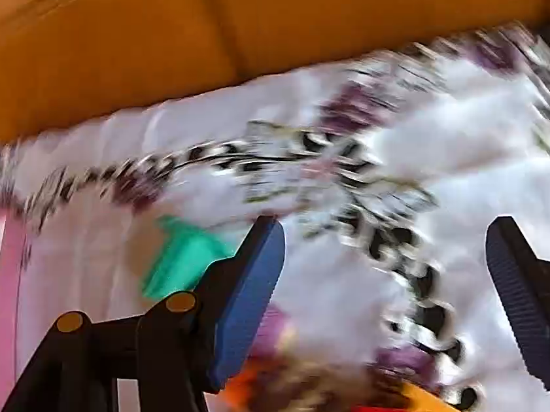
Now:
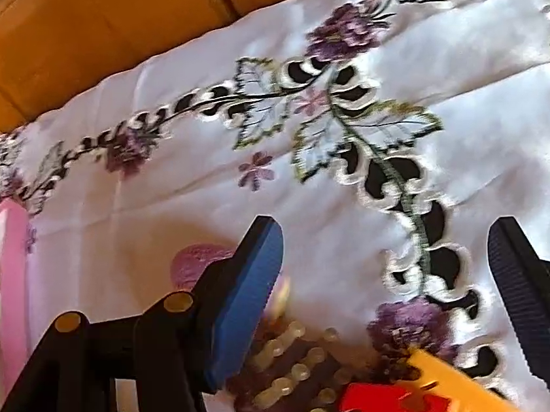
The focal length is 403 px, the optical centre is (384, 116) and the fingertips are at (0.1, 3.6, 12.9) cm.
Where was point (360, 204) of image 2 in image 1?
[359, 263]
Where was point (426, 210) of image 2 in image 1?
[418, 271]
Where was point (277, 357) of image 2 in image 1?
[292, 382]
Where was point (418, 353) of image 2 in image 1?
[409, 387]
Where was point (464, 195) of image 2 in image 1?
[452, 261]
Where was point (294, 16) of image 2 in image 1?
[304, 87]
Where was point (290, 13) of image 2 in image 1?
[300, 83]
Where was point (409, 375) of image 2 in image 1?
[402, 404]
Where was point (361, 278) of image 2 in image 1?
[359, 325]
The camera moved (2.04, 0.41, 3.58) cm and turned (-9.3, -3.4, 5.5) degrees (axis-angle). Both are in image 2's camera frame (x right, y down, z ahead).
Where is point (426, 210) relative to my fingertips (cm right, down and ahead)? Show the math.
Same point in image 1: (418, 271)
Lens distortion: too large to triangulate
Estimated depth ≈ 20.9 cm
Right of the camera = (x - centre x) · depth / focal length = (426 - 384) · 20.9 / 403 = 2.2 cm
Down from the camera = (y - centre y) · depth / focal length = (210 - 116) · 20.9 / 403 = 4.9 cm
Offset = (right, down, depth) - fingertips = (2.2, 4.9, 20.9) - (0.1, 3.6, 12.9) = (2.1, 1.3, 8.0) cm
Is that point where the fingertips would close? no
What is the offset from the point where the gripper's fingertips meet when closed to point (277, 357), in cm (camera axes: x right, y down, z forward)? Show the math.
Same point in image 1: (292, 382)
Lens distortion: too large to triangulate
Estimated depth ≈ 13.6 cm
Right of the camera ≈ -4.3 cm
Down from the camera ≈ 9.6 cm
Offset = (right, down, depth) - fingertips = (-4.3, 9.6, 13.6) - (0.1, 3.6, 12.9) = (-4.4, 6.0, 0.7) cm
Is that point where the fingertips would close? no
